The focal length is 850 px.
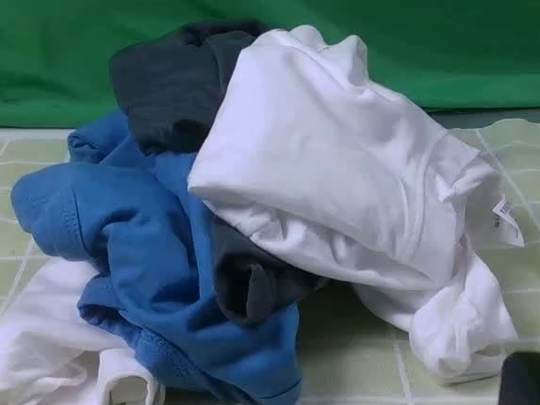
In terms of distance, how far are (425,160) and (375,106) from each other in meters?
0.036

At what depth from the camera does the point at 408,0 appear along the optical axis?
2.082 feet

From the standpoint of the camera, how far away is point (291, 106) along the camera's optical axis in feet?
1.271

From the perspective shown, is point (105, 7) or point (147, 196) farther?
point (105, 7)

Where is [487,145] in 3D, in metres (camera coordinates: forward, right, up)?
(0.580, 0.147, 0.039)

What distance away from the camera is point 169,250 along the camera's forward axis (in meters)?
0.352

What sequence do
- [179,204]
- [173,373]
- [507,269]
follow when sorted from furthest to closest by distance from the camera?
[507,269]
[179,204]
[173,373]

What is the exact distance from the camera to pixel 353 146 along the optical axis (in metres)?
0.392

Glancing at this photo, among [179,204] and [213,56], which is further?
[213,56]

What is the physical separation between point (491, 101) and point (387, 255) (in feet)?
0.986

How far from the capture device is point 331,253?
0.373 meters

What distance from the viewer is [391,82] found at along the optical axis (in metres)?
0.651

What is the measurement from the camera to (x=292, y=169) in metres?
0.369

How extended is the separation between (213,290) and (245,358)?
3.1 centimetres

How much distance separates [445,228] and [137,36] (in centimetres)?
34.3

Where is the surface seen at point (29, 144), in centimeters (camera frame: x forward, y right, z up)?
(59.5, -16.9, 4.1)

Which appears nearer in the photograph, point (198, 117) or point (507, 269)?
point (198, 117)

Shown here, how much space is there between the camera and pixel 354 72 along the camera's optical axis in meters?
0.421

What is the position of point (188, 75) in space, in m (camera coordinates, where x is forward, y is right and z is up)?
(0.441, -0.043, 0.066)

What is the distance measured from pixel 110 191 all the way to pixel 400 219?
0.129 meters

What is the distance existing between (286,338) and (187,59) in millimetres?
183

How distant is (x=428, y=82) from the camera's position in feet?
2.139

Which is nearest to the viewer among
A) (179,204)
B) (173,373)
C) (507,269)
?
(173,373)
